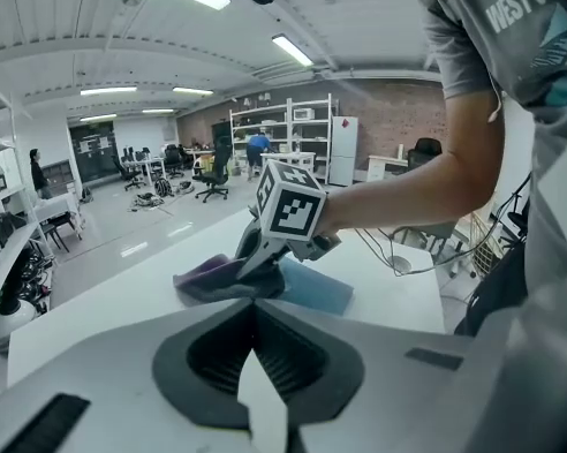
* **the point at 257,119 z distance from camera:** 14.8 ft
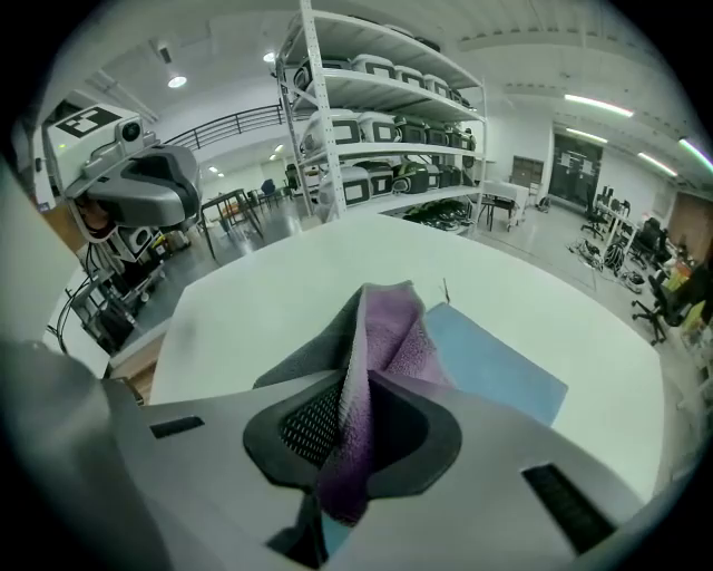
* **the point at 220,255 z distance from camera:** 6.5 ft
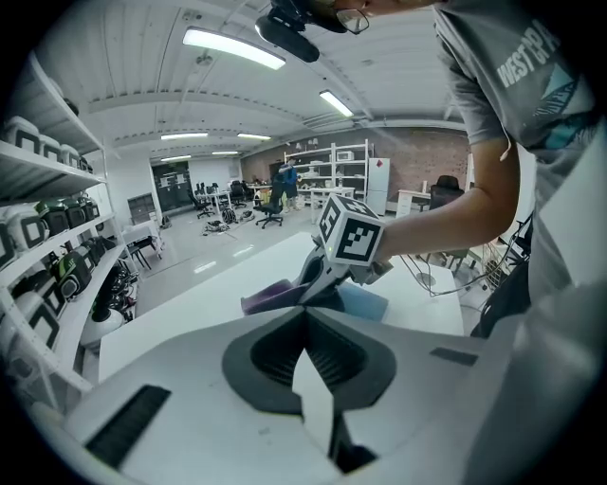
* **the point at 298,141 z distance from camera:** 15.3 ft
